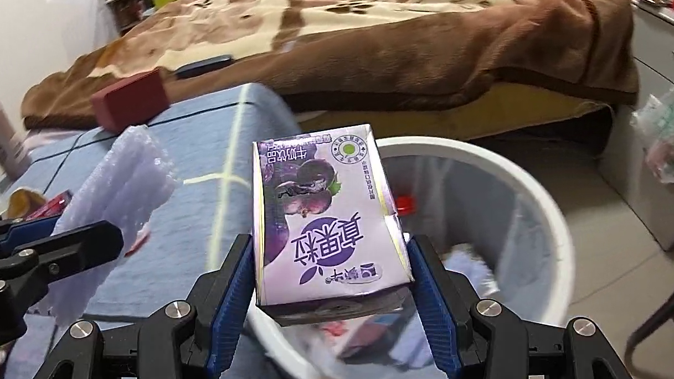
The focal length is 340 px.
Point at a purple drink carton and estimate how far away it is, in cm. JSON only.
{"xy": [324, 217], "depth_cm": 11.5}
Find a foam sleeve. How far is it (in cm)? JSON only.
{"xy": [125, 174], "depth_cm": 12.6}
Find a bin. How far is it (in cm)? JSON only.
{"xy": [541, 213], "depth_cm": 22.2}
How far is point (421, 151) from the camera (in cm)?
31.0
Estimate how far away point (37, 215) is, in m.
0.253
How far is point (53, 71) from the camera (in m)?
1.375
